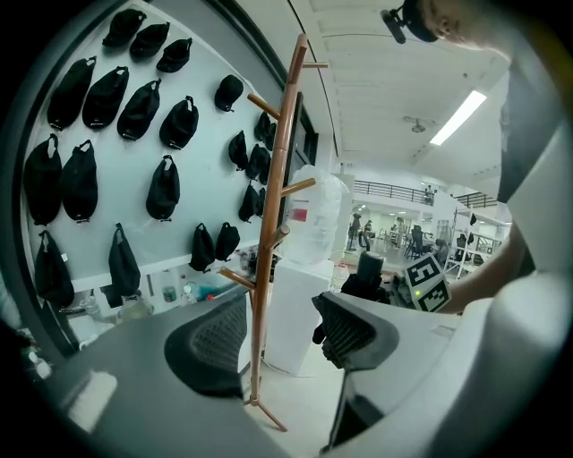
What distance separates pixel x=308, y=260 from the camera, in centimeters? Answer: 65.7 cm, roughly.
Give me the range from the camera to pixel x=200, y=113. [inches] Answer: Roughly 19.8 in from the viewpoint.
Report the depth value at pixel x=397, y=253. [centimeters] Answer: Roughly 352.3 cm from the viewpoint.
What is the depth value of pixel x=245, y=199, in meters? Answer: I'd estimate 0.946 m.
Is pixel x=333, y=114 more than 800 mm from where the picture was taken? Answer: Yes.
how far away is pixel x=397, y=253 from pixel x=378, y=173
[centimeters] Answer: I'd say 266.6 cm.
